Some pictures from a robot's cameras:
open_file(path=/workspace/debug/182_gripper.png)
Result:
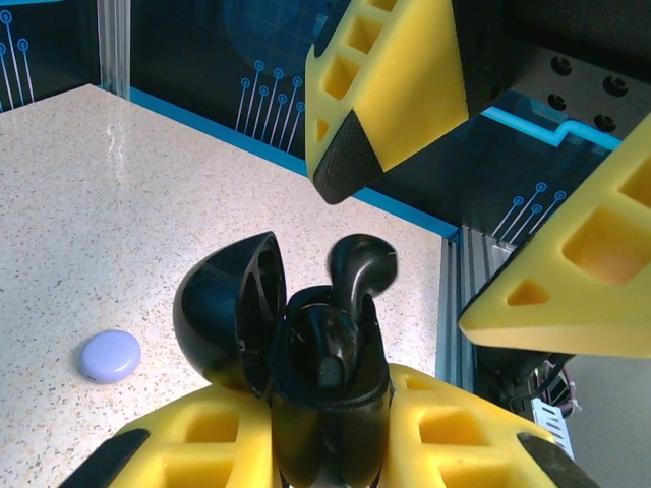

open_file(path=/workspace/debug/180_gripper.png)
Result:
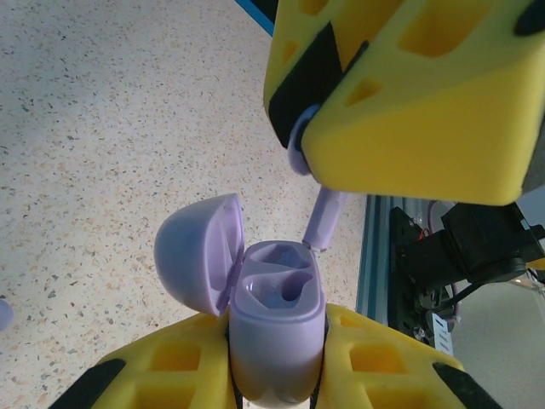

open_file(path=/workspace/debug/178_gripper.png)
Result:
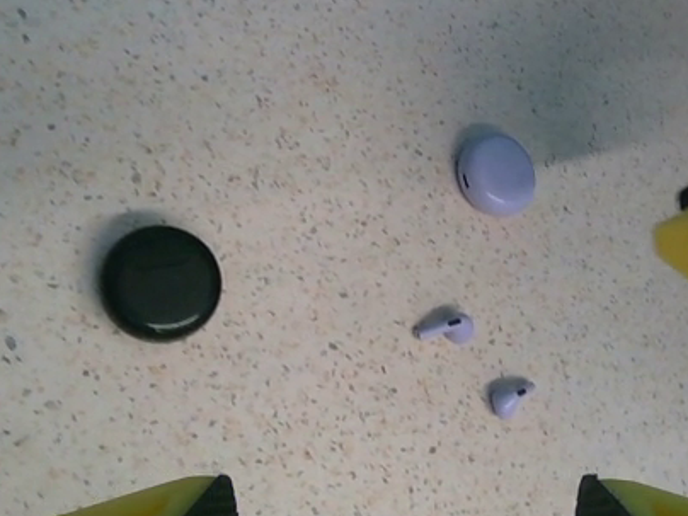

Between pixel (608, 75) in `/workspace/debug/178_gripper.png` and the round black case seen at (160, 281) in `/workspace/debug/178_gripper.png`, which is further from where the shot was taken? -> Pixel (608, 75) in `/workspace/debug/178_gripper.png`
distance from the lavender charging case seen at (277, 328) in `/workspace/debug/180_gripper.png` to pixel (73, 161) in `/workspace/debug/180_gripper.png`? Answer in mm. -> 220 mm
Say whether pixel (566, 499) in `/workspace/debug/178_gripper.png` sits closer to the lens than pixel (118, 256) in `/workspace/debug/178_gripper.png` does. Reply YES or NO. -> NO
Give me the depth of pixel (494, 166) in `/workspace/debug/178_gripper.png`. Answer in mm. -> 372 mm
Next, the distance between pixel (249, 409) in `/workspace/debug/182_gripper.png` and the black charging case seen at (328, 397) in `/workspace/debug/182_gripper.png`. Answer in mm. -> 16 mm
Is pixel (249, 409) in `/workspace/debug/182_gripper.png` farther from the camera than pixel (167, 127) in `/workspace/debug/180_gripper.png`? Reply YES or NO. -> NO
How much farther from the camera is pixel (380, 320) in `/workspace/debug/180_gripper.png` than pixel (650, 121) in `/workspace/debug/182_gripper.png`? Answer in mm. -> 289 mm
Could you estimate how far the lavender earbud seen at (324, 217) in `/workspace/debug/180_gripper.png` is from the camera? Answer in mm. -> 79 mm
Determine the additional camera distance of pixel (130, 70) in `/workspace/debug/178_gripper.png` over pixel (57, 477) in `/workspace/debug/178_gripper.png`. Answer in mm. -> 53 mm
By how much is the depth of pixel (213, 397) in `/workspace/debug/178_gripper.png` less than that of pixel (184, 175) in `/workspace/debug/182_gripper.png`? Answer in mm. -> 316 mm
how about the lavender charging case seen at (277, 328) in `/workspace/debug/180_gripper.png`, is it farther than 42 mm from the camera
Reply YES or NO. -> YES
